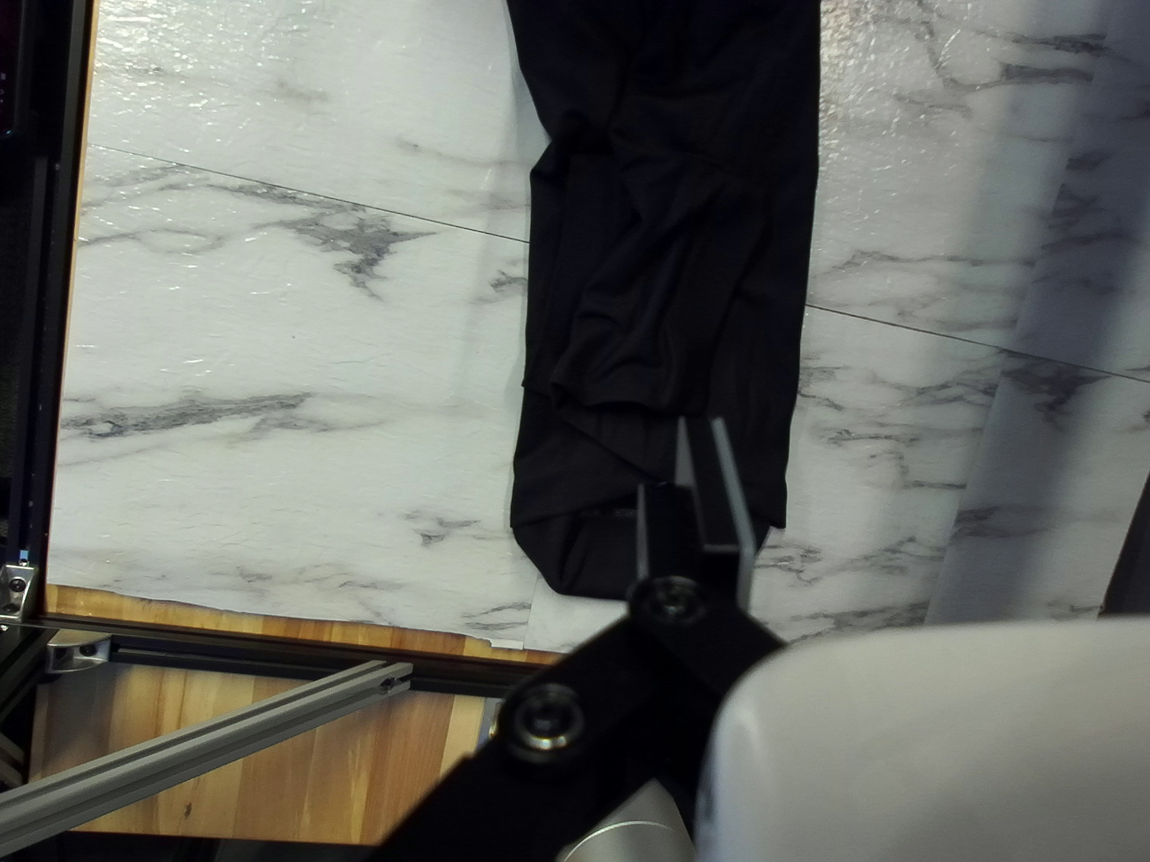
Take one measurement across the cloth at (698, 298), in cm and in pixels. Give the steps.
Actual size ≈ 18.5 cm
Edges: (528, 298), (804, 298)
Apparent size = 804 − 528 = 276 px
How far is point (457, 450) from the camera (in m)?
0.56
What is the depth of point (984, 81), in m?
0.56
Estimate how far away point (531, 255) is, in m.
0.53
